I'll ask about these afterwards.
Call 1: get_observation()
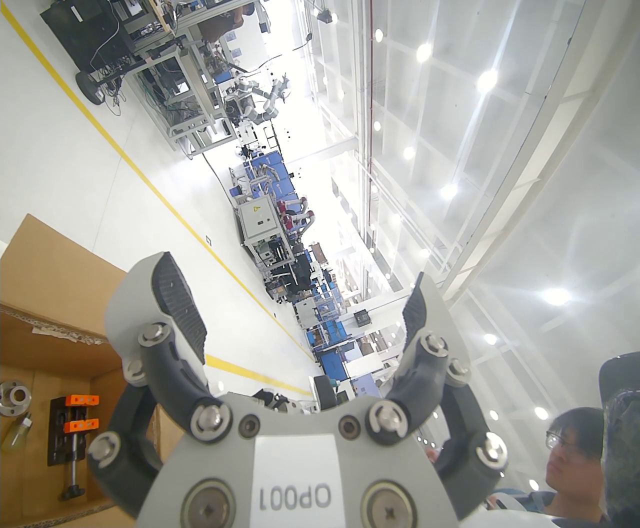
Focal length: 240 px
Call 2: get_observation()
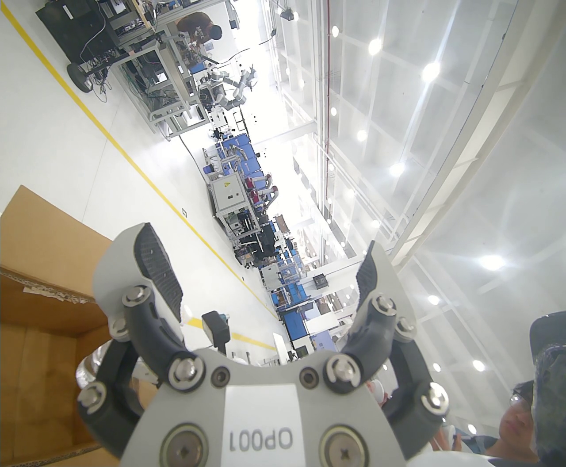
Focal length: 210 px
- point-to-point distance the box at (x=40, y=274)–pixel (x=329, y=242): 963 centimetres.
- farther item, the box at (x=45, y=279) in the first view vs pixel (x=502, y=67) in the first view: Pixel (x=502, y=67) in the first view.
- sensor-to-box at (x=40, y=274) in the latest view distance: 29 centimetres.
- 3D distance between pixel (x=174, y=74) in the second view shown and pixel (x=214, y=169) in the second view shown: 358 centimetres.
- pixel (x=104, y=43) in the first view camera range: 154 centimetres.
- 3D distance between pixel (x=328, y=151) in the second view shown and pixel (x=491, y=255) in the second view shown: 644 centimetres.
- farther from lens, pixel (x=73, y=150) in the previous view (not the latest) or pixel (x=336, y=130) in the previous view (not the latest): Pixel (x=336, y=130) in the previous view (not the latest).
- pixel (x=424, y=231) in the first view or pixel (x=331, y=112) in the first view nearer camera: Pixel (x=424, y=231) in the first view.
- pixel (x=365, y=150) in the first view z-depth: 685 centimetres.
